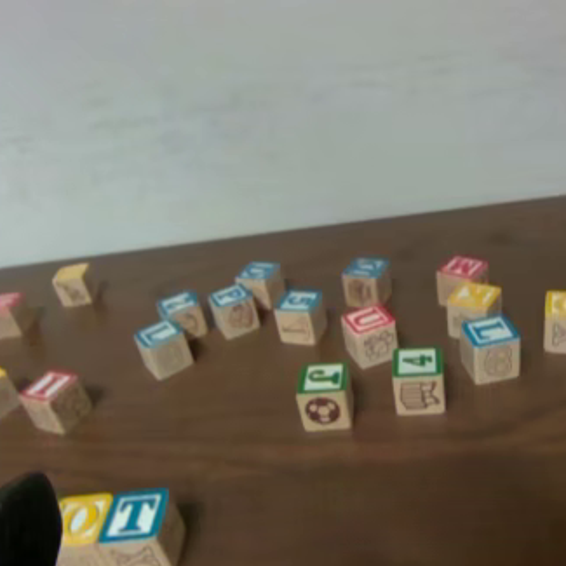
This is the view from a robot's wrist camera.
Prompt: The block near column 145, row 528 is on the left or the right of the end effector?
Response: Easy: left.

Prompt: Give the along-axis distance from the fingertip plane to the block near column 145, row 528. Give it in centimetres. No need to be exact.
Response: Roughly 13 cm ahead of the tips.

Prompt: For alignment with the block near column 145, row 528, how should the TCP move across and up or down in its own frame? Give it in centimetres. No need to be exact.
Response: To line the gripper up with the block near column 145, row 528 in its own frame, it should move 9 cm left and 13 cm down.

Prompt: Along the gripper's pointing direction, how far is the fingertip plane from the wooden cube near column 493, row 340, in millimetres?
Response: 242 mm or so.

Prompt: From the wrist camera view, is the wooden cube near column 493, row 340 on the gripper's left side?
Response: no

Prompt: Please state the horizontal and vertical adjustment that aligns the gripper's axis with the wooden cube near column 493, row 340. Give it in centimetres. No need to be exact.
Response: The gripper should go 10 cm right and 9 cm down.

